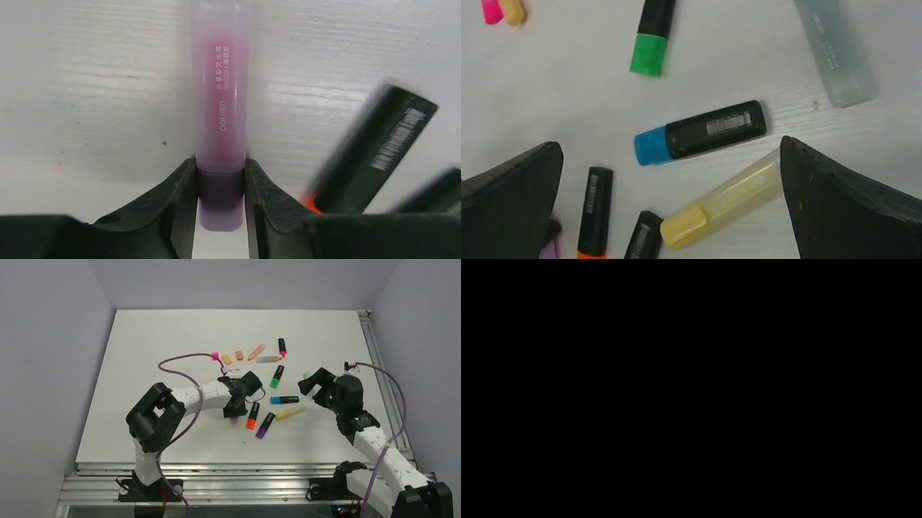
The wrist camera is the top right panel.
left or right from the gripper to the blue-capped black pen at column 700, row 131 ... right
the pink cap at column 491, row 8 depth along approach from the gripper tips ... 292 millimetres
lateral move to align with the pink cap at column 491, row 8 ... 223 millimetres left
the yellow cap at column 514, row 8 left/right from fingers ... 178 millimetres left
